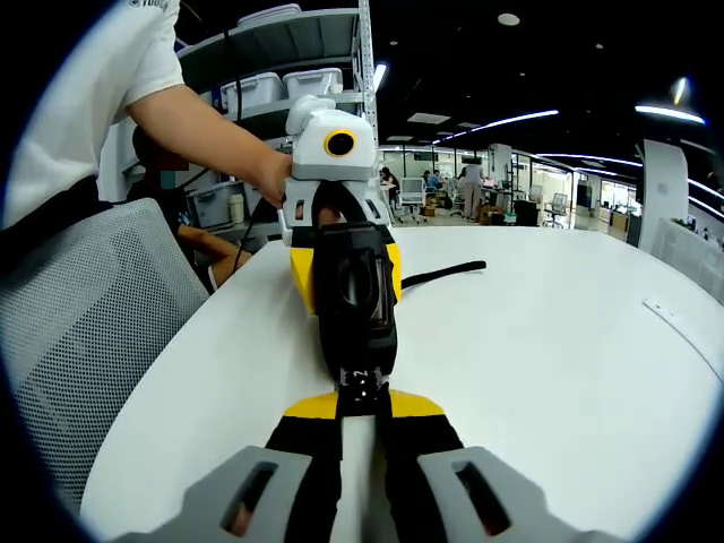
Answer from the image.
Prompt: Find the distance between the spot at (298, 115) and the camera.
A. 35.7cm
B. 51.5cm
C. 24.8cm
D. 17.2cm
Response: D

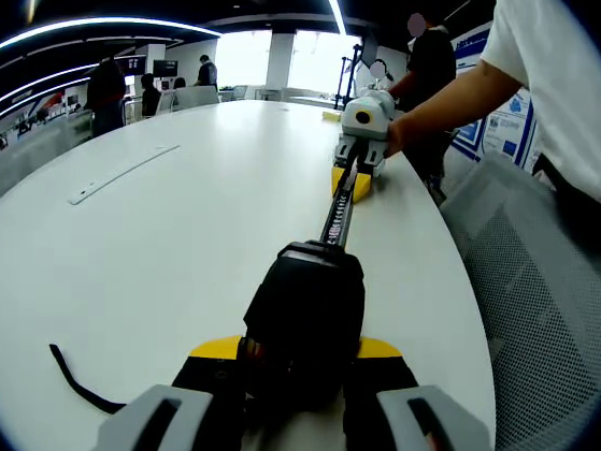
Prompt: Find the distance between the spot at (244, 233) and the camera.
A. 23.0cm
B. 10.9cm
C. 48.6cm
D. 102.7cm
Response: A

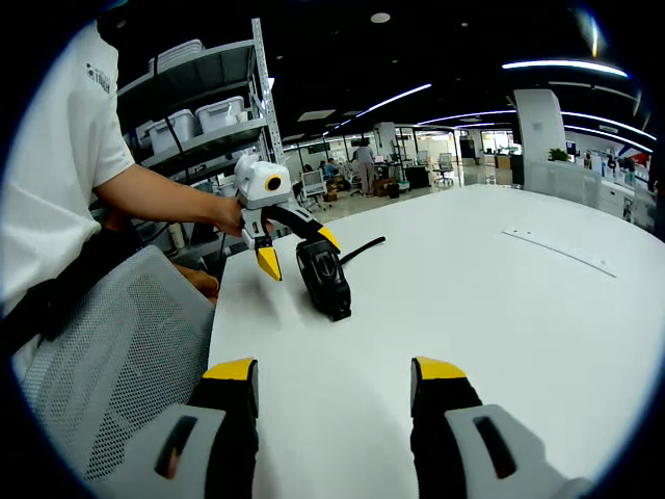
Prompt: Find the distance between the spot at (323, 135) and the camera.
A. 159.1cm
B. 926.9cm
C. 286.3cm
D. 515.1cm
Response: D

